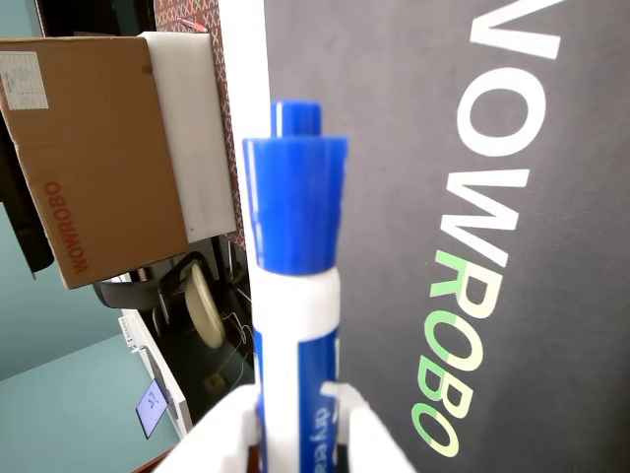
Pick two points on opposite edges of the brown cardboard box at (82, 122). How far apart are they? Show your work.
Physical span ≈ 42.1 cm
Edges: (66, 39), (114, 275)
Apparent span = √((114 − 66)² + (275 − 39)²) = 241 px
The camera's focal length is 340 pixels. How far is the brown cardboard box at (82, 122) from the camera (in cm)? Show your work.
Depth = focal length × physical span / apparent span = 340 × 42.1 / 241 = 59.4 cm
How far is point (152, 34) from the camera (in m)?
0.597
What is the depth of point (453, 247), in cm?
19.8
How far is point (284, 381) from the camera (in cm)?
8.5
